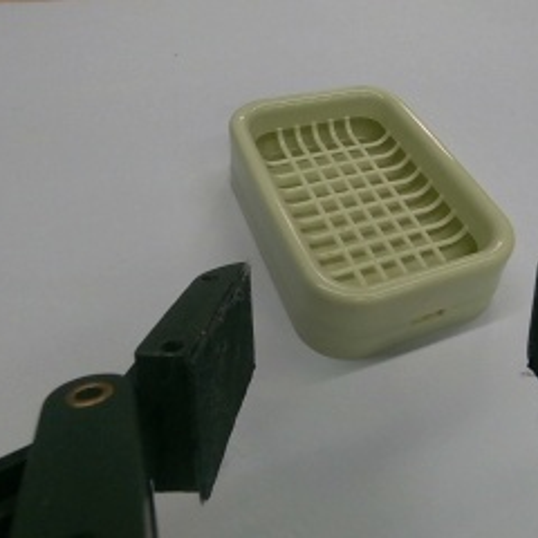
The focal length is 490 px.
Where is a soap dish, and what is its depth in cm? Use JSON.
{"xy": [382, 229], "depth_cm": 20.3}
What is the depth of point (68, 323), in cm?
17.5
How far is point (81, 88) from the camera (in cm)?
27.0
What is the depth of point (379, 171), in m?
0.22
